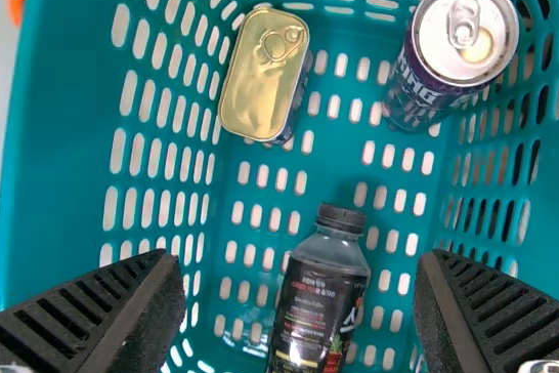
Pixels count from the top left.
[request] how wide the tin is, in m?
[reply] That'd be about 0.057 m.
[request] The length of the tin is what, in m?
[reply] Around 0.101 m, longest side.
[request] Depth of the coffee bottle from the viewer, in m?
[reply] It's roughly 0.303 m from the lens.
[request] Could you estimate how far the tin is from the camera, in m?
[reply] Maybe 0.311 m.
